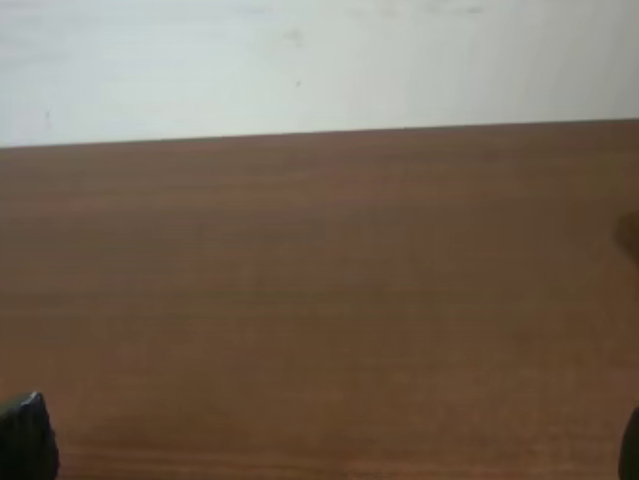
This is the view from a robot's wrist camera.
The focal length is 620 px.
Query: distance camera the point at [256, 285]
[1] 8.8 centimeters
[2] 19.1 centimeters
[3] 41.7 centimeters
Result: 3
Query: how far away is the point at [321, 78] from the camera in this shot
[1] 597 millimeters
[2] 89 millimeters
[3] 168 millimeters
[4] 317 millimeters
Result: 1
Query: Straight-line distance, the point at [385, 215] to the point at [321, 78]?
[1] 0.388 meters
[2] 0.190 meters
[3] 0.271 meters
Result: 2
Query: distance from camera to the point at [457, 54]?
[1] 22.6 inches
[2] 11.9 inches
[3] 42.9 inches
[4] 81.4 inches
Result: 1
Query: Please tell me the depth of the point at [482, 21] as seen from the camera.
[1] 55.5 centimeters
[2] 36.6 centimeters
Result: 1
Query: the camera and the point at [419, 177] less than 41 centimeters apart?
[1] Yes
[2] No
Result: 2
